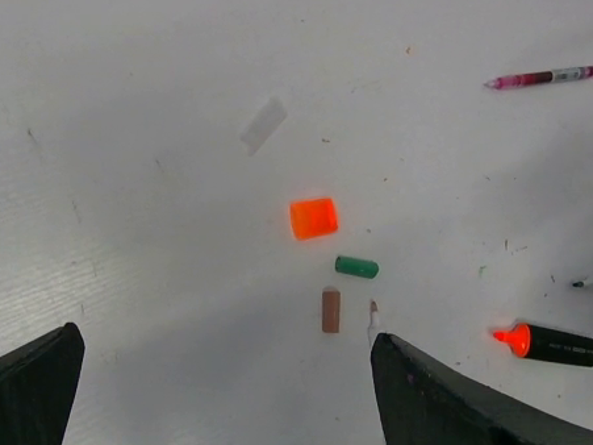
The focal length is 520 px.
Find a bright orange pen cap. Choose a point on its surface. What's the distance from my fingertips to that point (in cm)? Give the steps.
Where the fingertips would meet: at (226, 342), depth ≈ 14.9 cm
Bright orange pen cap: at (314, 217), depth ≈ 38.1 cm
Forward = object depth - fingertip depth = 38.1 - 14.9 = 23.2 cm
Right of the fingertips ≈ 5.6 cm
Down from the fingertips ≈ -6.4 cm
Total distance = sqrt(forward^2 + right^2 + down^2) = sqrt(23.2^2 + 5.6^2 + (-6.4)^2) = 24.7 cm
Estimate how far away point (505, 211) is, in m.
0.424
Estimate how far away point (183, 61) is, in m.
0.371
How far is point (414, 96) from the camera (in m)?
0.412
